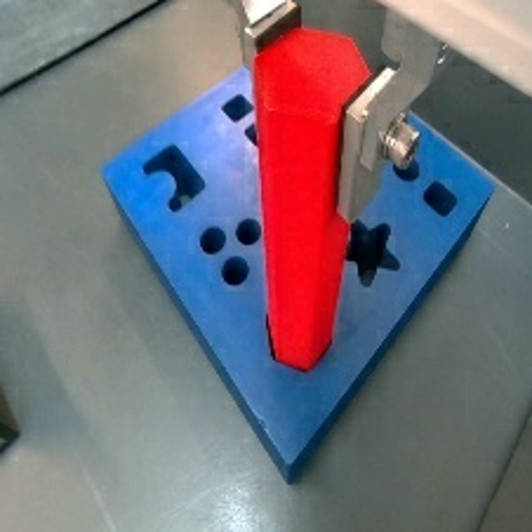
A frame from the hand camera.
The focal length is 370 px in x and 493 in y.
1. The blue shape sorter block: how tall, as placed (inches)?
about 2 in
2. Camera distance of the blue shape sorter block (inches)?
about 13 in
